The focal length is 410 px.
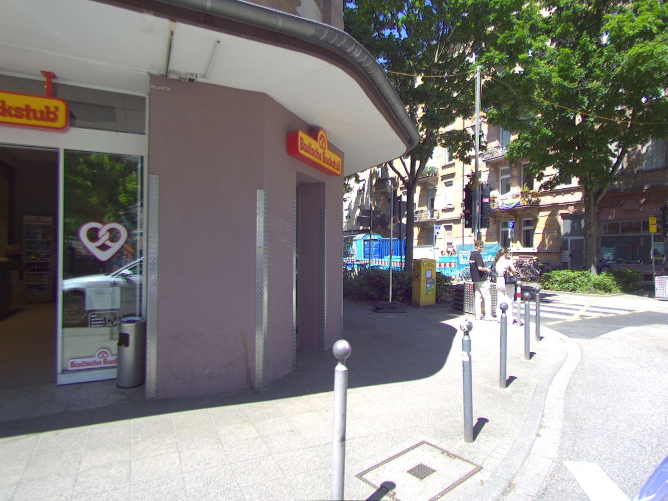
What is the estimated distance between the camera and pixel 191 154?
398 centimetres

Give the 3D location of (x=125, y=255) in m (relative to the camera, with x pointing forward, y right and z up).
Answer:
(3.76, -1.85, -0.04)

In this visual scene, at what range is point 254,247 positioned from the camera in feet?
14.6

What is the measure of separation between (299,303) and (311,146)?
2.09 metres

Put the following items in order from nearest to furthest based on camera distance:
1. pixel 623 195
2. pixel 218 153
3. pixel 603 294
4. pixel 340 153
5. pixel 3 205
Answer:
pixel 218 153, pixel 340 153, pixel 3 205, pixel 603 294, pixel 623 195

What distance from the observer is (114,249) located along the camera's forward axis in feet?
12.2

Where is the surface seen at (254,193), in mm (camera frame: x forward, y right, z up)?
(4464, -843, 583)

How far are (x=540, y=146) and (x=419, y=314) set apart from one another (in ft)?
37.6

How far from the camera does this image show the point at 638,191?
20320 mm

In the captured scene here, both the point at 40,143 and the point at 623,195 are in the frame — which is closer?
the point at 40,143

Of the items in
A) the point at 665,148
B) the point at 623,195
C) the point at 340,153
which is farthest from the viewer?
the point at 623,195

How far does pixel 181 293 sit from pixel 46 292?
1.32 m

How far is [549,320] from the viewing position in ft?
29.6

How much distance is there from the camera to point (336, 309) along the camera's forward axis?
9.63 m

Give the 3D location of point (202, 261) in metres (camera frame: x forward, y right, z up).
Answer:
(4.02, -1.26, -0.10)

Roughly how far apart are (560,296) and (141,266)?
45.5ft

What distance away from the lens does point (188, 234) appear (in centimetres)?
397

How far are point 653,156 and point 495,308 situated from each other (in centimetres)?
1745

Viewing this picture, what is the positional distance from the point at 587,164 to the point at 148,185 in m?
17.0

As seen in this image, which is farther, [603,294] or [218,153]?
[603,294]

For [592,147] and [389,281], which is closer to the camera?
[389,281]

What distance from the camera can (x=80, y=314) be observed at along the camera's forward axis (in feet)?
13.5

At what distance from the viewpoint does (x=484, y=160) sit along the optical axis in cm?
3005
